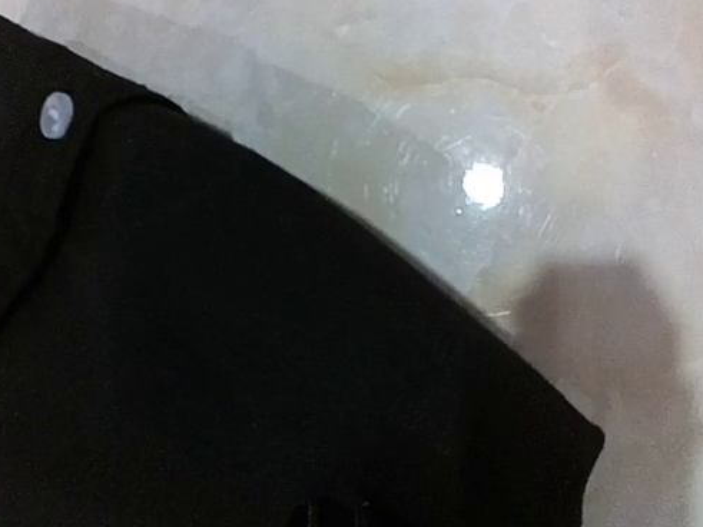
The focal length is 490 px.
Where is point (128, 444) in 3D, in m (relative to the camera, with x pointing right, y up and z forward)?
(-0.062, -0.051, 0.120)

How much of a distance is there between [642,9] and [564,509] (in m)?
0.117

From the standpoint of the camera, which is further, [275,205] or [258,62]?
[258,62]

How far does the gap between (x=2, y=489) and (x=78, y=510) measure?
38 millimetres

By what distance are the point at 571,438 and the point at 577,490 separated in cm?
1.3

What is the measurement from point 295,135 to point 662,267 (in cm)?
9.7

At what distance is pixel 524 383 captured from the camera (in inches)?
3.62

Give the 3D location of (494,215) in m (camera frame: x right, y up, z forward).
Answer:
(0.033, 0.011, 0.109)

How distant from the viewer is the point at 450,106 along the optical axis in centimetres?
11.2

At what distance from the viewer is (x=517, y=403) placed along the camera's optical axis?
90 mm

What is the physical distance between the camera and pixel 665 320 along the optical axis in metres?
0.094

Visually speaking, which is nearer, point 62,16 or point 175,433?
point 175,433

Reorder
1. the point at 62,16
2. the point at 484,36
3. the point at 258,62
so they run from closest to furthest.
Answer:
the point at 484,36
the point at 258,62
the point at 62,16

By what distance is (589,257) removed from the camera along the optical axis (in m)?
0.101

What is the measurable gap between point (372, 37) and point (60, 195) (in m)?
0.100

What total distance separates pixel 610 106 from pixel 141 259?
4.77 inches

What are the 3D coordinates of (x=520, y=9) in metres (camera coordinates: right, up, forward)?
(0.042, 0.063, 0.105)

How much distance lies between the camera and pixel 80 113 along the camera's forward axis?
4.89 inches

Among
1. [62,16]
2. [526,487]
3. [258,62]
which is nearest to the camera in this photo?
[526,487]

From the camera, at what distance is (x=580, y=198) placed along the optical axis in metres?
0.101

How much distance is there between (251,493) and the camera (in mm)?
108

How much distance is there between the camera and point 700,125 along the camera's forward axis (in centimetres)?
9.0
